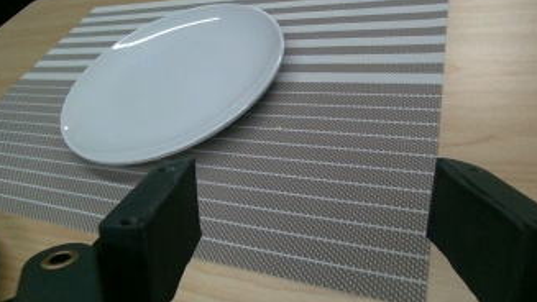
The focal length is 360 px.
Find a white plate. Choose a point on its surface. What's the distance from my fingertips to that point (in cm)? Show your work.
Where the fingertips would meet: pixel (313, 179), depth: about 11.2 cm
White plate: pixel (166, 89), depth: about 31.5 cm
Ahead = object depth - fingertip depth = 31.5 - 11.2 = 20.3 cm
Right of the fingertips: about -11.3 cm
Down from the fingertips: about -6.8 cm
Total distance = sqrt(ahead^2 + right^2 + down^2) = sqrt(20.3^2 + (-11.3)^2 + (-6.8)^2) = 24.2 cm
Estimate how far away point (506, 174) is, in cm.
19.1
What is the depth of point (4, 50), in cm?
47.6
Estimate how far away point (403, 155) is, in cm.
21.5
